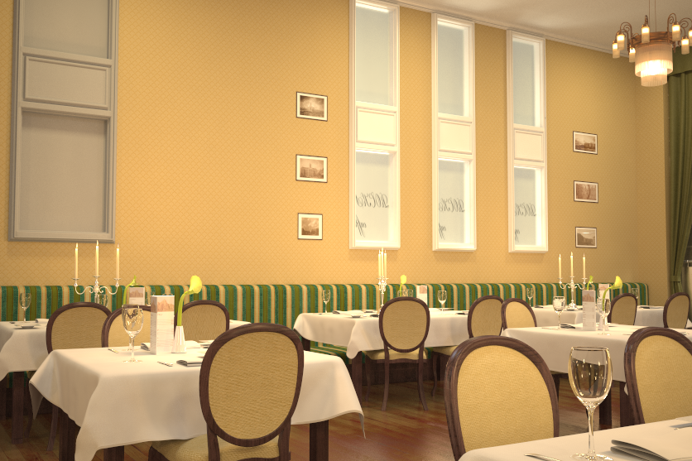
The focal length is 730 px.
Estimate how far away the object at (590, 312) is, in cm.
507.8
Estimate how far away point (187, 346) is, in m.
3.749
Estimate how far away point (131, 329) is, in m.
3.634
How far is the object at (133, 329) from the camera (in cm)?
320.7
